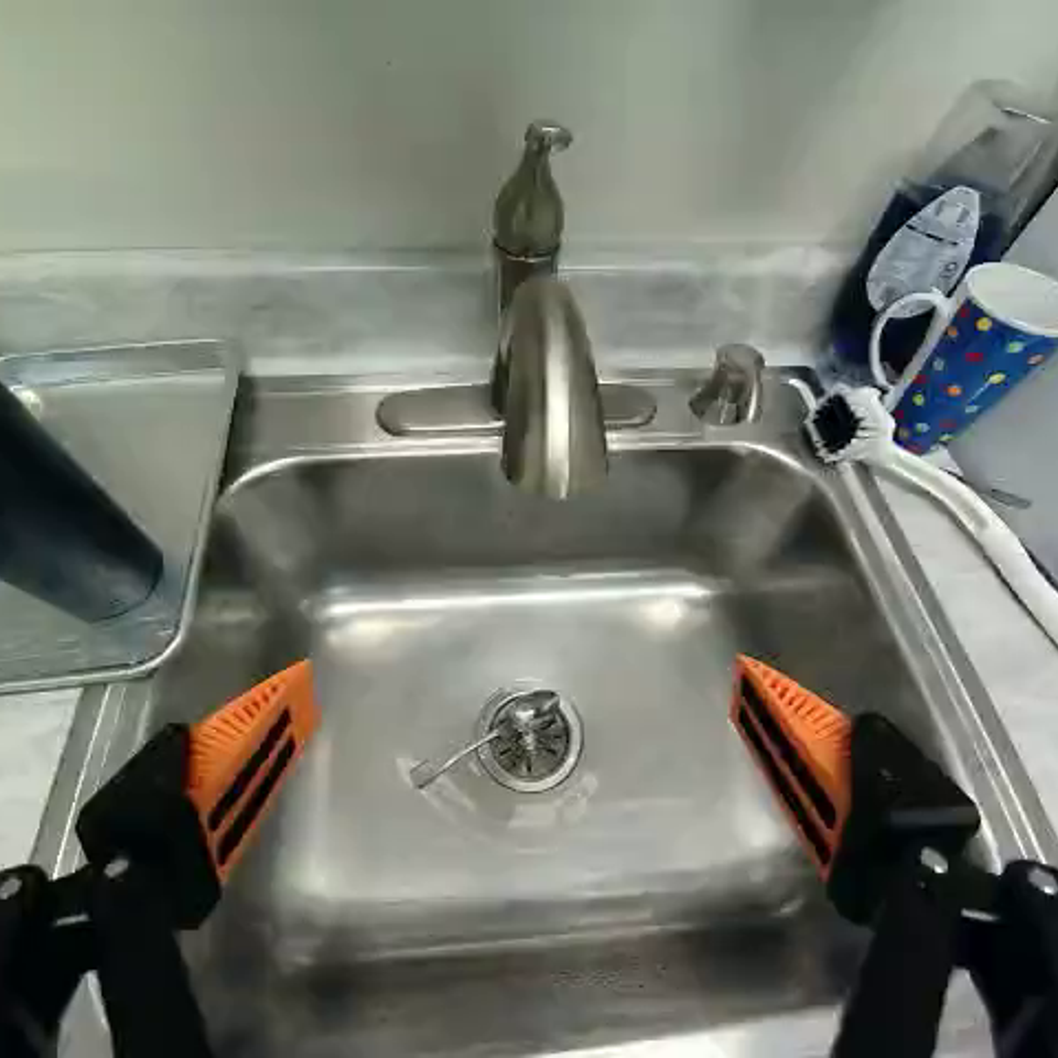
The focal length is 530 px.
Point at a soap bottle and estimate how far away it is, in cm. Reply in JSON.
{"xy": [946, 221], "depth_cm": 39.7}
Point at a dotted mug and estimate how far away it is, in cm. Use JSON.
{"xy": [995, 331], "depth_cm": 37.9}
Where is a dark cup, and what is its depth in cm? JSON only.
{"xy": [40, 519], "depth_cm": 28.8}
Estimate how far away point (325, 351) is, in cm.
51.2
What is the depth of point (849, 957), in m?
0.342
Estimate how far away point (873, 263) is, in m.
0.454
